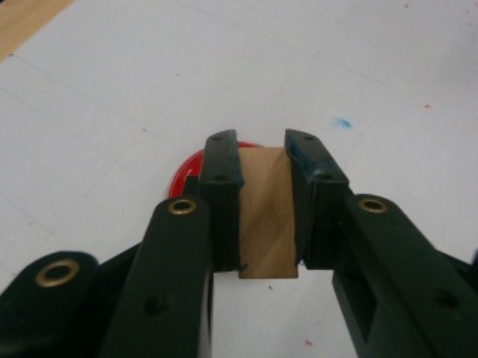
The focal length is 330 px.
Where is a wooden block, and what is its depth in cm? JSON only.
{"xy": [266, 217], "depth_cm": 9.7}
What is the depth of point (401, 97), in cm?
22.7
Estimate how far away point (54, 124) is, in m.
0.239
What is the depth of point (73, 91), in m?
0.251
